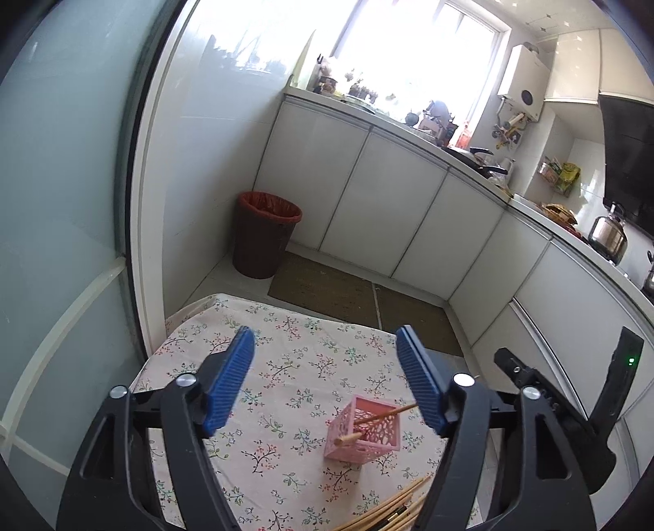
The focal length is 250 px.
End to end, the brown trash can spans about 36.8 cm.
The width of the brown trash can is 22.3 cm.
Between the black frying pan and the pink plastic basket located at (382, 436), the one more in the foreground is the pink plastic basket.
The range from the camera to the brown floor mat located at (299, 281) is 113.1 cm.
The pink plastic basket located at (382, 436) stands 10.1 cm high.
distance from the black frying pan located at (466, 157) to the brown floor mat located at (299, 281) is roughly 107.8 cm
